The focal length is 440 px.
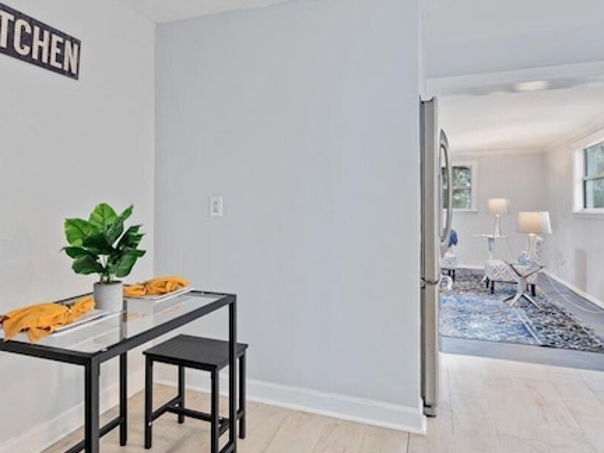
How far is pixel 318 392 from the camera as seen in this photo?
2.56 m

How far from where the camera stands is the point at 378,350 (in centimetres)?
246

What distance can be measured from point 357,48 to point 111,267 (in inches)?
68.8

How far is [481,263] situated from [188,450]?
8067 millimetres

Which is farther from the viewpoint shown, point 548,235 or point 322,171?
point 548,235

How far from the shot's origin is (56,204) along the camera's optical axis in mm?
2097

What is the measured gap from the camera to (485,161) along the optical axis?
904 cm

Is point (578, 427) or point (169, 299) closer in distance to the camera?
point (169, 299)

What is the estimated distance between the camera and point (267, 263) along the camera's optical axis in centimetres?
265

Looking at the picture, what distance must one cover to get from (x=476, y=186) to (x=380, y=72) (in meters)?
7.37

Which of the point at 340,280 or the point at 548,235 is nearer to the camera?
the point at 340,280

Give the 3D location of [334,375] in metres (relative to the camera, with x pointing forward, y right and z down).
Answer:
(2.54, 0.18, 0.83)

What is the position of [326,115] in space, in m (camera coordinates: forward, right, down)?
(2.49, 0.14, -0.64)

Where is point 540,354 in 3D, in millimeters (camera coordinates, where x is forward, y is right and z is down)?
(3778, 1925, 1028)

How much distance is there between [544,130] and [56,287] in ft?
22.7

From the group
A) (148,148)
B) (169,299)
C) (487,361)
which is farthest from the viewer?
(487,361)

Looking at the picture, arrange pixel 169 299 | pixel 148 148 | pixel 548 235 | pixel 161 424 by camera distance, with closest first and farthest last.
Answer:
pixel 169 299 < pixel 161 424 < pixel 148 148 < pixel 548 235

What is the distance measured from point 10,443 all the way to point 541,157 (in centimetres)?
923

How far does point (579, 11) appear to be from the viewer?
2.75m

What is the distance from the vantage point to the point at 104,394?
2.45 meters

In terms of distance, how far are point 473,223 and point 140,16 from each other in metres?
7.96

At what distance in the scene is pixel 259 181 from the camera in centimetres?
264

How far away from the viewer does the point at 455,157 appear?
9.24 metres
